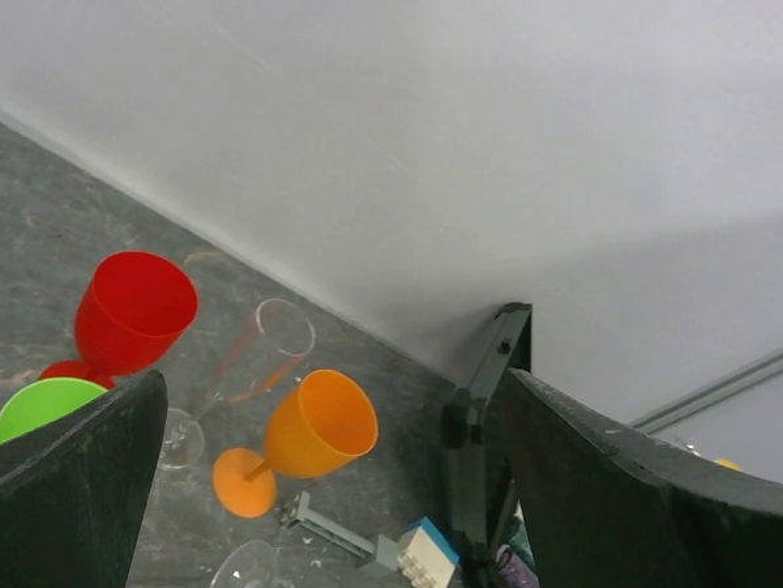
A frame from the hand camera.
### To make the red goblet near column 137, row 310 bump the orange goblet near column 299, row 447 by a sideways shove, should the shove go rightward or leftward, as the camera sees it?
Rightward.

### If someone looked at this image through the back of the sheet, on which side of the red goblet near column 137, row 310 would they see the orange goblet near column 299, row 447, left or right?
Left.

